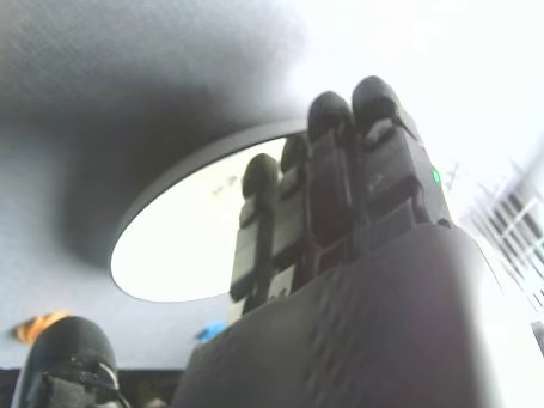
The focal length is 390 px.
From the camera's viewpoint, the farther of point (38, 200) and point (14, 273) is point (14, 273).
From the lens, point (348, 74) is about 21.7cm away.
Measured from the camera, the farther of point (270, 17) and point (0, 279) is point (0, 279).
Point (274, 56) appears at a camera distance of 18.3cm.
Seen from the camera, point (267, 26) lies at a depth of 16.8cm.
